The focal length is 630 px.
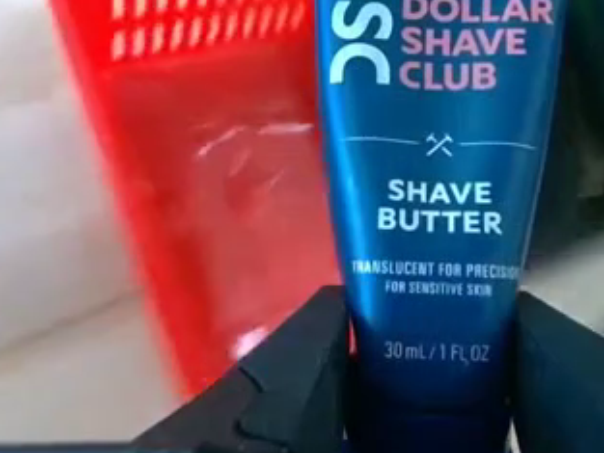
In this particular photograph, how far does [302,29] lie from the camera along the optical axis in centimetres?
25.6

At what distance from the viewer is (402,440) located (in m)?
0.091

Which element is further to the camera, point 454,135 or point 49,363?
point 49,363

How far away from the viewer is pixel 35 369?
217 mm

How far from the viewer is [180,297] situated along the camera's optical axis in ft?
0.742

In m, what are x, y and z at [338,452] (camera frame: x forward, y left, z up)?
(0.090, -0.005, -0.032)

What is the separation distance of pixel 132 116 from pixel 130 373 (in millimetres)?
91

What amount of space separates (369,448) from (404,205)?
0.037 m

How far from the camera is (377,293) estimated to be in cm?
8.9

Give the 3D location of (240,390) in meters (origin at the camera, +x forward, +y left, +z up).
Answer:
(0.071, 0.007, -0.018)

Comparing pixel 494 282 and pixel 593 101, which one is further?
pixel 593 101

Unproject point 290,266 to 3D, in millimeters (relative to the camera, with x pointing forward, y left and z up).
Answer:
(246, 4, -16)

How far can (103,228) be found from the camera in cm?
22.9

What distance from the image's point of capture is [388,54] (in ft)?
0.276

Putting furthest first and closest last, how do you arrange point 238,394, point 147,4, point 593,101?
point 593,101 > point 147,4 > point 238,394

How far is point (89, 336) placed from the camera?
0.733 ft

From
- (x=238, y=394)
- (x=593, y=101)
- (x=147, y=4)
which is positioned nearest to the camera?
(x=238, y=394)

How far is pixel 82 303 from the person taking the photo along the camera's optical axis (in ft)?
0.734

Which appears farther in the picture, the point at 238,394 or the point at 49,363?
the point at 49,363

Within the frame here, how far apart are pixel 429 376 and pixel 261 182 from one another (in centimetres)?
16.7

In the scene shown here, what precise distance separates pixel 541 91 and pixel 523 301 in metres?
0.033

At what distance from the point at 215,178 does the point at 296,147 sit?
1.41 inches

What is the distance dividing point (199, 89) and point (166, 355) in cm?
10.0
